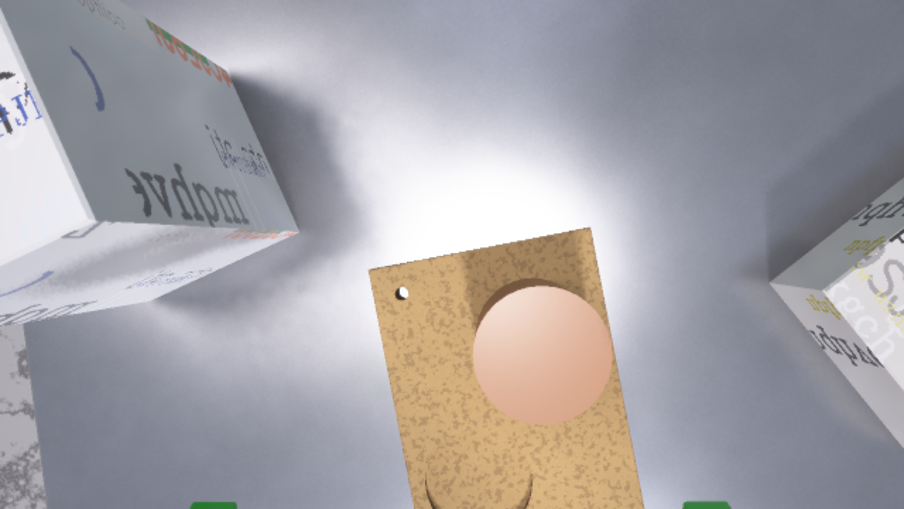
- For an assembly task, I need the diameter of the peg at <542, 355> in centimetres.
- 4 centimeters
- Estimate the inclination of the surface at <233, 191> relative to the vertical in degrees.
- 0 degrees
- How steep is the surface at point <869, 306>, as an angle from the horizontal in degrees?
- 0 degrees
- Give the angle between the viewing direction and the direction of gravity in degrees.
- 3 degrees
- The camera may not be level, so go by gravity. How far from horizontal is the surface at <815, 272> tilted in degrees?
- 90 degrees
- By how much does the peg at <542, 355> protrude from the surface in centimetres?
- 5 centimeters
